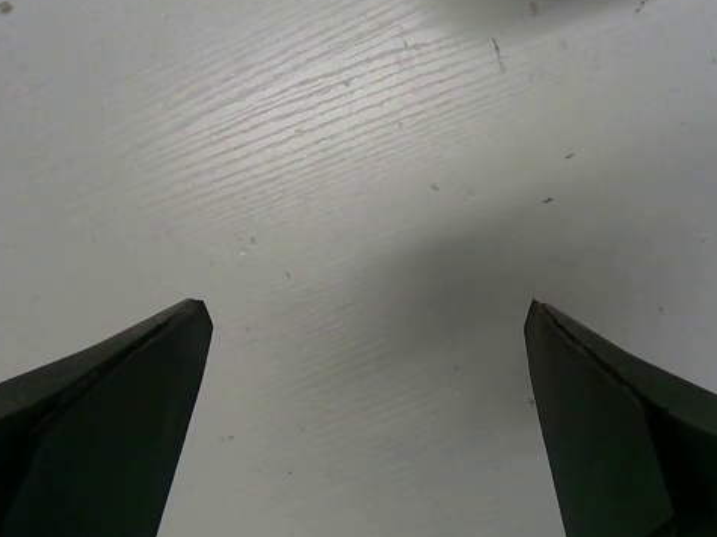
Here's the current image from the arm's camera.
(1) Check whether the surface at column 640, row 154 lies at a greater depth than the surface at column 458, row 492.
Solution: no
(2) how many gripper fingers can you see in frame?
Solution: Two gripper fingers are visible.
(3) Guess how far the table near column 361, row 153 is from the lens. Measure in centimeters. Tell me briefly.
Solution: Around 27 cm.
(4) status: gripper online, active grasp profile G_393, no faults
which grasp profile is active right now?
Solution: The active grasp profile is G_393.
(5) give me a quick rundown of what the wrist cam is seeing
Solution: The camera is looking at a pale, off-white surface with faint wood-like grain and scattered small dark marks. Dark gripper fingers come in from the lower left and lower right, and there's nothing between them. A soft shadow falls across the surface and there's a glare patch toward the top.
